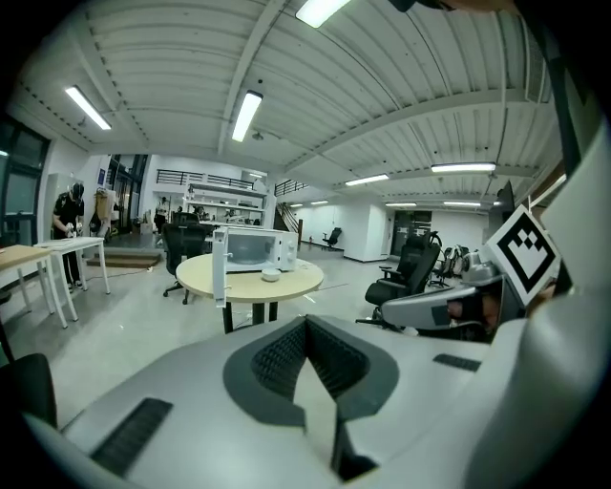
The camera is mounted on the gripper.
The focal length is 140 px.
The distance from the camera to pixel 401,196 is 4.95 meters.
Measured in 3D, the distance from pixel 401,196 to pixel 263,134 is 5.29 meters.
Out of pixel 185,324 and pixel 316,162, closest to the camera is pixel 185,324.
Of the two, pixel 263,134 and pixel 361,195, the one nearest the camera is pixel 263,134.
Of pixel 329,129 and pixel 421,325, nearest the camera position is pixel 421,325.
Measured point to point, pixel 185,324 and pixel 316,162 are 4.23 meters apart.
